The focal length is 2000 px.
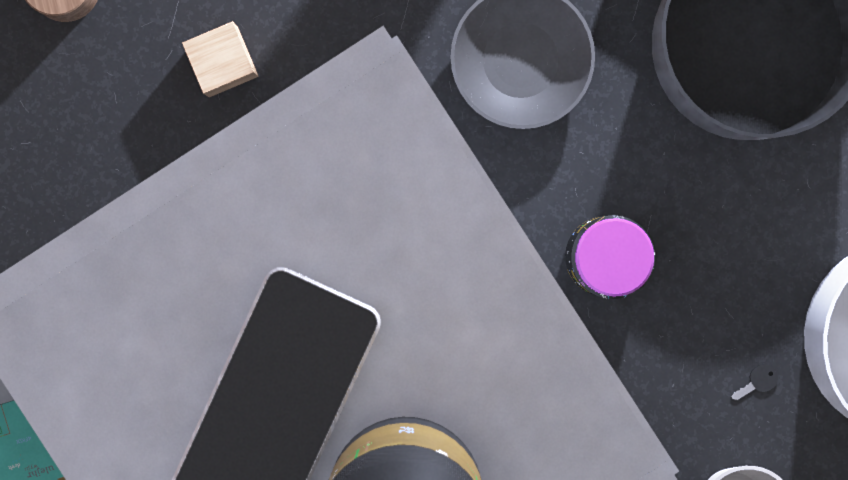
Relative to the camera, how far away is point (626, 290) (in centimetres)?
160.7

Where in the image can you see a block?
(220, 59)

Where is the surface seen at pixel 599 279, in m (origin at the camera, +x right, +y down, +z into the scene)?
(0.141, 0.032, 1.607)

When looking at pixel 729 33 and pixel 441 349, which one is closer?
pixel 441 349

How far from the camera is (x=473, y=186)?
1.15 meters

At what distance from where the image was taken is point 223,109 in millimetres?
1705

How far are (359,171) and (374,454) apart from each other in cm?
22.9

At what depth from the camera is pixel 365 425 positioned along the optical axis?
1145 millimetres

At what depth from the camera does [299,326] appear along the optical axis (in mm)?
1137

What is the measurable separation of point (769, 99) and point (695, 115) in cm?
9.1

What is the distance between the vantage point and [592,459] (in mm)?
1145

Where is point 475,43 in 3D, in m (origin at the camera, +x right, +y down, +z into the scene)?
(0.044, -0.166, 1.693)

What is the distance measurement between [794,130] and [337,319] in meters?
0.60

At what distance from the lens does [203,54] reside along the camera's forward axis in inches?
65.31

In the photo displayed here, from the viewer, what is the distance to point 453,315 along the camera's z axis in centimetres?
114.5

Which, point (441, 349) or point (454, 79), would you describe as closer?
point (441, 349)

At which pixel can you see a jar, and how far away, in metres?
(610,257), 1.607 metres

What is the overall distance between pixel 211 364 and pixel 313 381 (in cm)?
6.0
